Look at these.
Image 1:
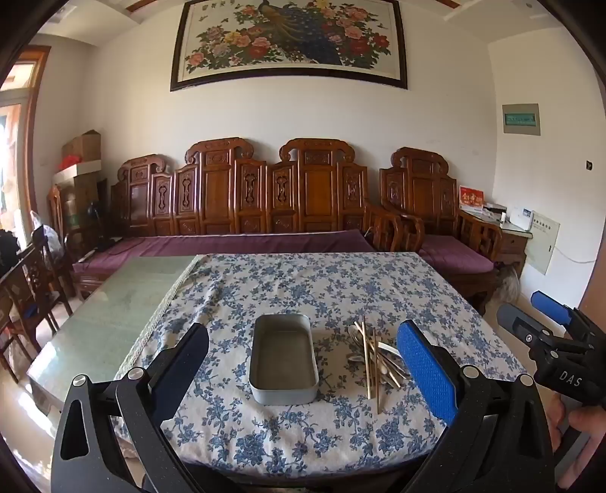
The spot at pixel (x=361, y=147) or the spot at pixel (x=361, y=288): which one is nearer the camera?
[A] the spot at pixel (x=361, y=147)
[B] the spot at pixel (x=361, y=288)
B
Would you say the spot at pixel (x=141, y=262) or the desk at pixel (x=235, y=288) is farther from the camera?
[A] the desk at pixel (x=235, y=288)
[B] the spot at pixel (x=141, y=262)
B
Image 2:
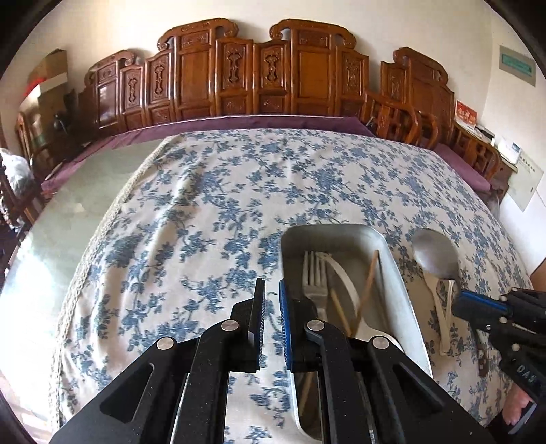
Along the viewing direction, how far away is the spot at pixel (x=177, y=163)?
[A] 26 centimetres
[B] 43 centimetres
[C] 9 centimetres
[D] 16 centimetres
B
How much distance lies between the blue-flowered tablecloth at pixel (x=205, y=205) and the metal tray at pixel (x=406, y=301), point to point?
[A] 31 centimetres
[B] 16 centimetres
A
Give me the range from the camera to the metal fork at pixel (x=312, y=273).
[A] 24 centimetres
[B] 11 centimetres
A
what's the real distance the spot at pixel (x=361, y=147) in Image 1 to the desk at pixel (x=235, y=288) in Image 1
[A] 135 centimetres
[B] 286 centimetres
A
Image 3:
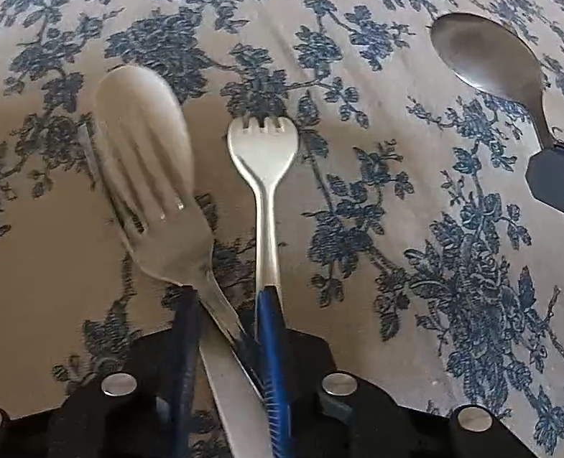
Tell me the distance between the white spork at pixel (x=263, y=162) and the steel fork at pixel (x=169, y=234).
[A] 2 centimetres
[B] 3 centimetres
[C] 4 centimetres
C
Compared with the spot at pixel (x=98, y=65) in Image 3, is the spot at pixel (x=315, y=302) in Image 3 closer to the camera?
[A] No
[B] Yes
B
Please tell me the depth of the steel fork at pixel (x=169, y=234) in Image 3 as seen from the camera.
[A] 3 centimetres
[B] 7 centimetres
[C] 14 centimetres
C
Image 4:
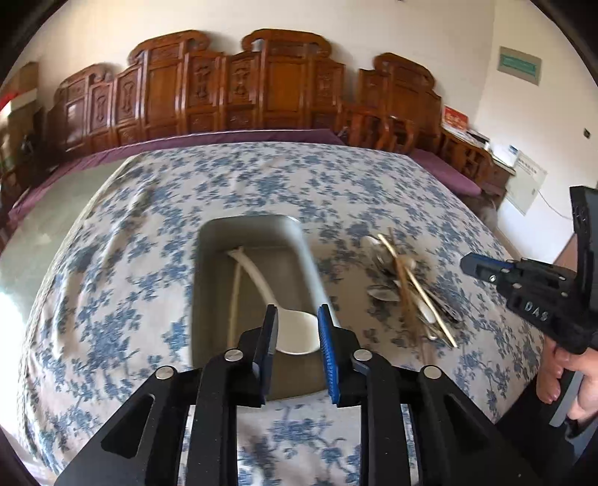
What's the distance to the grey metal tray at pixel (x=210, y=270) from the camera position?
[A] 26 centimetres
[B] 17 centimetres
A
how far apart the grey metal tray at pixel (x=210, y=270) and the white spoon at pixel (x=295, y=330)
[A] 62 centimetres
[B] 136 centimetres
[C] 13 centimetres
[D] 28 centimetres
C
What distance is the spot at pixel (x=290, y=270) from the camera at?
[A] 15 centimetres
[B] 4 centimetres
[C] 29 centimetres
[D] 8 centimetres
C
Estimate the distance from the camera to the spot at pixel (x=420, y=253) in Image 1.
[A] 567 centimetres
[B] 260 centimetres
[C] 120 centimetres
C
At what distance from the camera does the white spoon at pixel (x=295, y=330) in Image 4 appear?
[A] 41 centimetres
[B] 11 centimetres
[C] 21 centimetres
C
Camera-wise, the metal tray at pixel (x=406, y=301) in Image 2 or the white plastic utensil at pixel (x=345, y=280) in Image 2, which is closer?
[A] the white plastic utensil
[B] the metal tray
B
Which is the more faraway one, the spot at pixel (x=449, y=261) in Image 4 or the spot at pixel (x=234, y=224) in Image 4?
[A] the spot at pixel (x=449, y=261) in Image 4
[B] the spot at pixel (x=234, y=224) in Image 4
A
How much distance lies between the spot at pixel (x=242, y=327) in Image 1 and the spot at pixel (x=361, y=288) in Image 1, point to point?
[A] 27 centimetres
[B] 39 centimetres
B
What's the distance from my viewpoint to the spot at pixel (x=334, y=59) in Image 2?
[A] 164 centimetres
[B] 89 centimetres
B
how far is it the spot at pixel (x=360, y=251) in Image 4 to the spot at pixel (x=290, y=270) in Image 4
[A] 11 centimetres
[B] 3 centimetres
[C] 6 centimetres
A
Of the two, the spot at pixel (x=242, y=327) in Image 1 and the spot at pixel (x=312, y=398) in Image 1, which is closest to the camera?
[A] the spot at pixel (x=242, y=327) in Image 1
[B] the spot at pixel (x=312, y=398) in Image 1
B
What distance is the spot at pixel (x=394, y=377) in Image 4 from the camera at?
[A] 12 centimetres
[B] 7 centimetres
B
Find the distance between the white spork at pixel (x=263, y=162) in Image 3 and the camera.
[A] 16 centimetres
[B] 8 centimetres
A
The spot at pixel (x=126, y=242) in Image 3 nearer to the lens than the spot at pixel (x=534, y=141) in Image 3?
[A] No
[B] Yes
B
